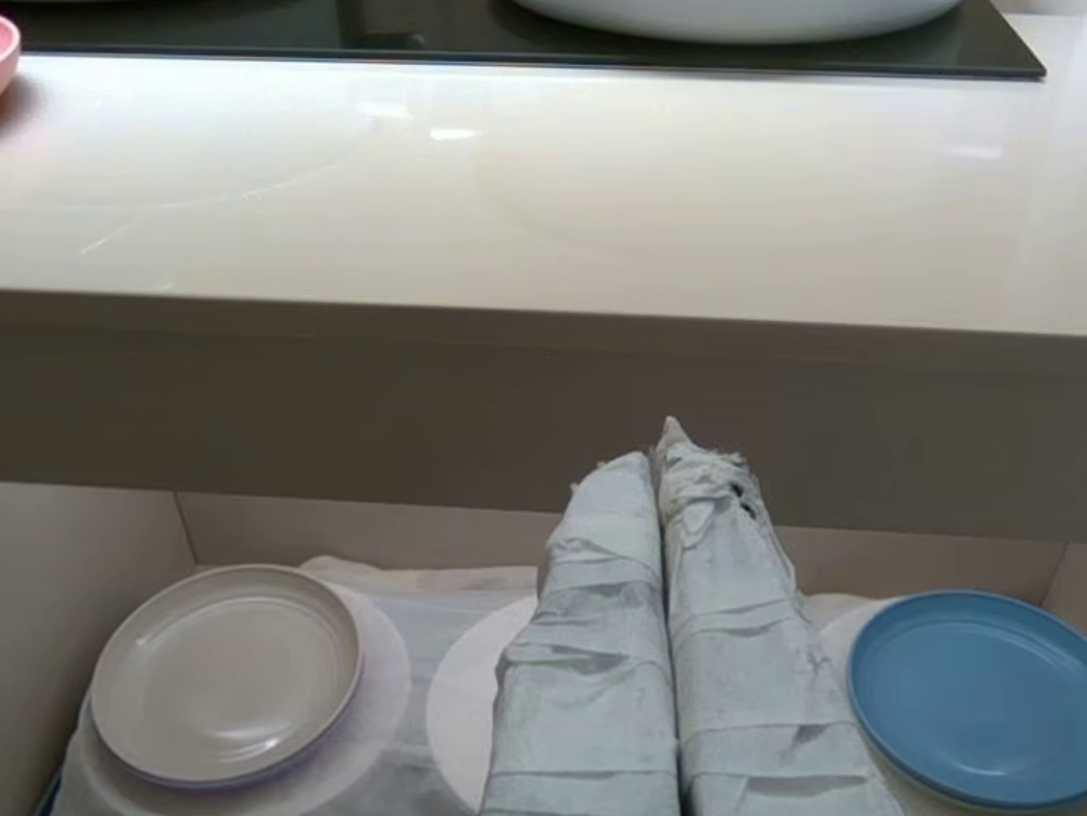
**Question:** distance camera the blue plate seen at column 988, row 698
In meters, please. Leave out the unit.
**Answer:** 0.74

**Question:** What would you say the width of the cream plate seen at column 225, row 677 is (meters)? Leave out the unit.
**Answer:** 0.19

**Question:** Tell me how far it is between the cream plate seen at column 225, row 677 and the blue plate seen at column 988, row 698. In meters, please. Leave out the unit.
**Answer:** 0.56

